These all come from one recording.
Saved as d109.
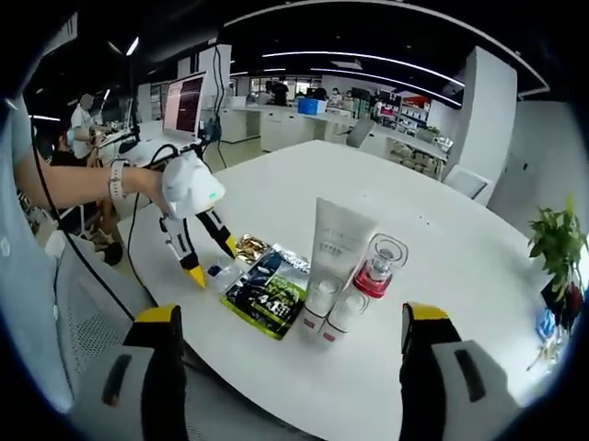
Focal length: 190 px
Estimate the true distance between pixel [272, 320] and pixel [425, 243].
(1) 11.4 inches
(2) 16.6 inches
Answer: 2
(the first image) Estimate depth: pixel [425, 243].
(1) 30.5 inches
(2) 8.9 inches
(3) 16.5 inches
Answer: 3
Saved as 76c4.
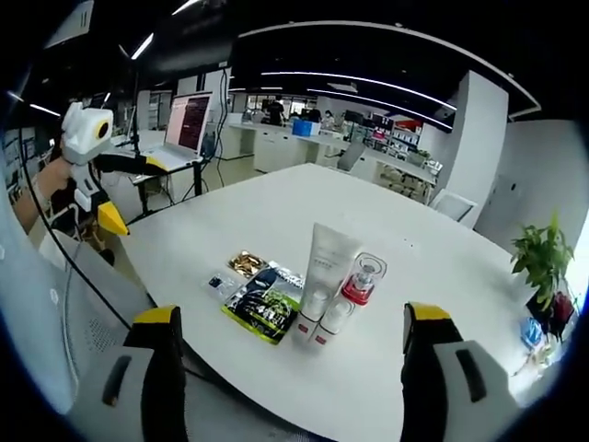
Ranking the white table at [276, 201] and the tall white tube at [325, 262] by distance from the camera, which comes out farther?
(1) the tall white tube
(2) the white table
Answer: 2
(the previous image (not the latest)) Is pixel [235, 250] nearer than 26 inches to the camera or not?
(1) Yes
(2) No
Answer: 1
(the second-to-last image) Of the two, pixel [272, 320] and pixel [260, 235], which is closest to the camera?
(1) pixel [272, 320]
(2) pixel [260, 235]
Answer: 1
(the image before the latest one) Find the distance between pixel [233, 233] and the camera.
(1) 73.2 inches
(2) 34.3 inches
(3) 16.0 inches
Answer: 3
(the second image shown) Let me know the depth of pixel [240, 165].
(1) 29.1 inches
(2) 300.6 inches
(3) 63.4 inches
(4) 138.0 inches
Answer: 4
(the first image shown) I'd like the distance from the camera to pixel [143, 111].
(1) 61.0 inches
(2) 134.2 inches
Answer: 2
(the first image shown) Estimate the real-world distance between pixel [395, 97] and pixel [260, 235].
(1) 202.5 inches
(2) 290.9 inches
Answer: 1
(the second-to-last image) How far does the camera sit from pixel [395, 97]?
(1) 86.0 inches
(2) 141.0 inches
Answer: 2
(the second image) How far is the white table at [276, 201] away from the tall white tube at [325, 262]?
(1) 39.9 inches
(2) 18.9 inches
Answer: 2
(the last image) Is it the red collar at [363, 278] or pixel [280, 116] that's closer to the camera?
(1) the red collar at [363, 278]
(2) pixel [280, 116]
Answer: 1
